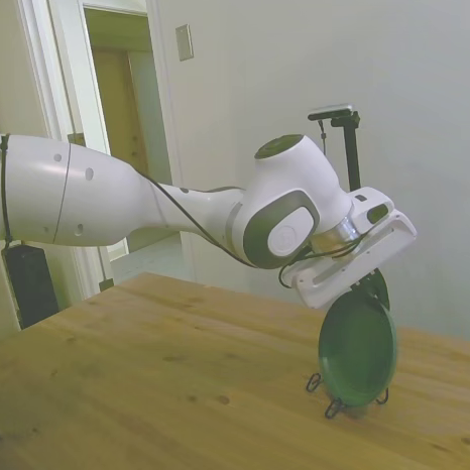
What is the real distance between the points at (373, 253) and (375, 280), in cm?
5.5
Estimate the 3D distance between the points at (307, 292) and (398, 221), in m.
0.17
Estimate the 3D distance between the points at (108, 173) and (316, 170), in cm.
25.7
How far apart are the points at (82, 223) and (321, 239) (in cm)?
32.0
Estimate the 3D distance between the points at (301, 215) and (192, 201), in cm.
16.0
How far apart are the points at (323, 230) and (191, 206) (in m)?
0.18
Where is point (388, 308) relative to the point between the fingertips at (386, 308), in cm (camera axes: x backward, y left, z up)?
1.4, 0.3, 0.3
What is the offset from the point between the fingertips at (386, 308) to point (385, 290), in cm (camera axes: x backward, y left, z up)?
2.8, 1.5, 3.3
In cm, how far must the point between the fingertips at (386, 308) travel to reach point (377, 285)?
6.2
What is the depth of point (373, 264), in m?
0.59
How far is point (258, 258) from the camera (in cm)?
49.2
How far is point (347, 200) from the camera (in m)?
0.53
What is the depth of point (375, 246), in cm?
58.1
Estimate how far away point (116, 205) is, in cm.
40.7
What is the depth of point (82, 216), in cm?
39.2
